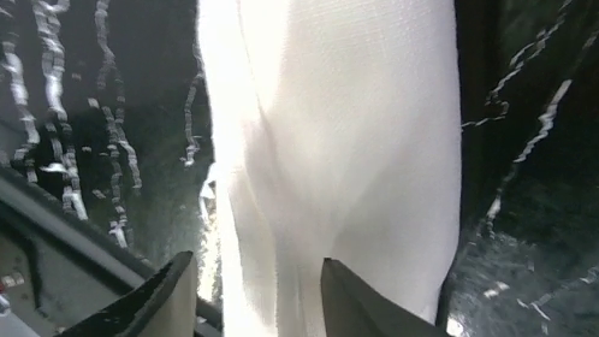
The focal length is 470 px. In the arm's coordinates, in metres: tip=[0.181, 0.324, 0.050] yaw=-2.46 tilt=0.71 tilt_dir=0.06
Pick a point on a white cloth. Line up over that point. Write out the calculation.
White cloth: pixel (325, 27)
Where the gripper would land: (254, 268)
Offset right in the image ≈ 0.009 m
Offset up in the image ≈ 0.070 m
Image right, in the arm's axes = (cos(yaw), sin(yaw)) = (cos(-2.46), sin(-2.46)) = (-0.777, -0.630)
Image up, in the arm's axes = (-sin(yaw), cos(yaw)) = (0.630, -0.777)
Move = offset right × image right + offset up × image up = 0.009 × (-0.777, -0.630) + 0.070 × (0.630, -0.777) = (0.037, -0.060) m
Goal = tip + move = (0.181, 0.324) + (0.037, -0.060) = (0.218, 0.264) m
Distance to move = √(0.037² + (-0.060)²) = 0.070 m
Lined up already (within 0.02 m)? 0.070 ≥ 0.02, so no
